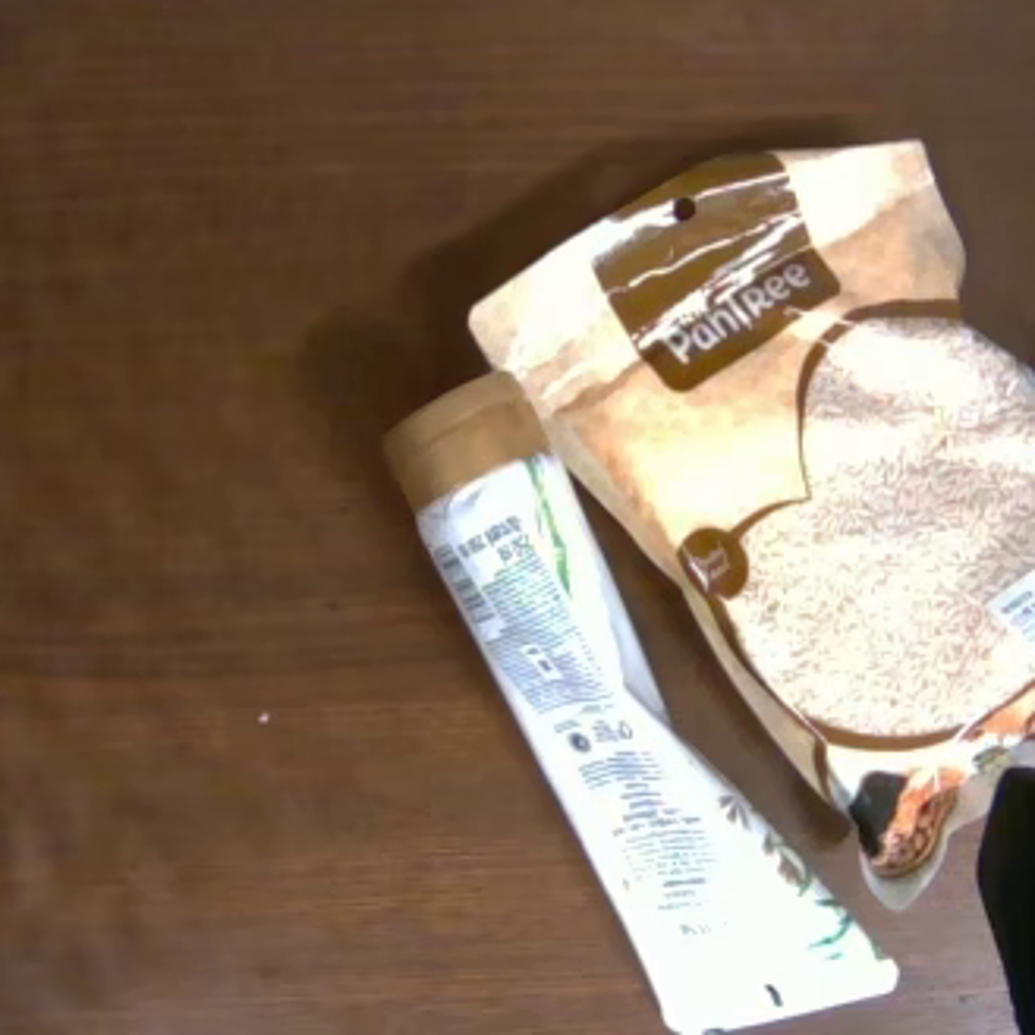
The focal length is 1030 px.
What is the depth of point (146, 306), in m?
0.35
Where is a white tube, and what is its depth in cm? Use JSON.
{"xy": [756, 954], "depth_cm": 30.1}
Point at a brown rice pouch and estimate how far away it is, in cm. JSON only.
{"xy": [835, 457], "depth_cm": 33.0}
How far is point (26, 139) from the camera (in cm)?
36.0
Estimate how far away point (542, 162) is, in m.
0.36
